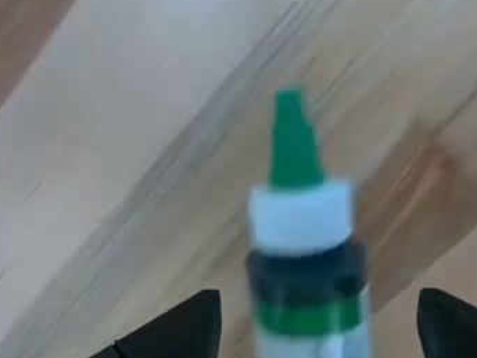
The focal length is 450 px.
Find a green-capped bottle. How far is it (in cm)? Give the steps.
Position in the image: (308, 272)
Edges: (251, 291), (367, 279)
Size in pixels = √((367 - 251)² + (291 - 279)²) = 117 px
True size ≈ 3.2 cm
Distance = focal length · true size / size in pixels = 450 · 3.2 / 117 = 12.3 cm
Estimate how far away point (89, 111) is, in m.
0.13
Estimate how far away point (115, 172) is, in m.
0.14
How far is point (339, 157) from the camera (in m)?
0.14
